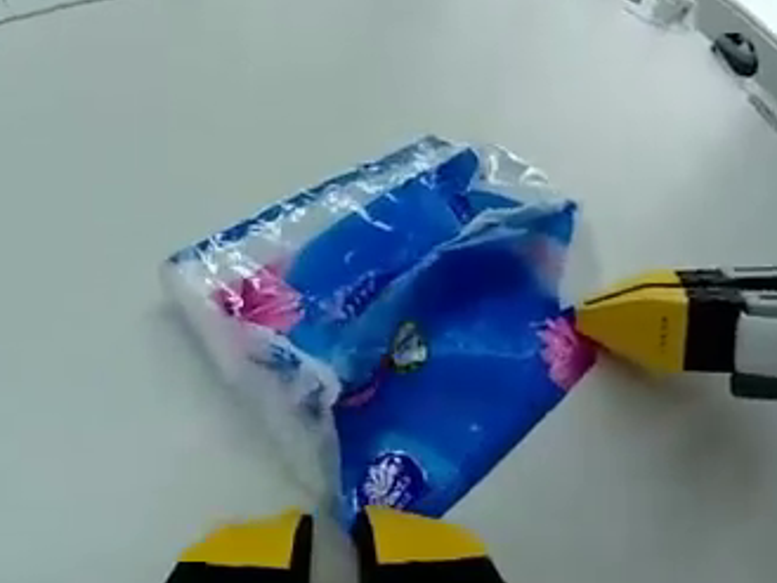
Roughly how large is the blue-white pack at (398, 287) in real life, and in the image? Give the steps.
True span ≈ 10.7 cm
Edge pixels: (323, 184), (511, 444)
Span in pixels = √((511 − 323)² + (444 − 184)²) = 321 px
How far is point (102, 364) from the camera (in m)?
0.14
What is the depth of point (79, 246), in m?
0.16
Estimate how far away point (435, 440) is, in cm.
14.1
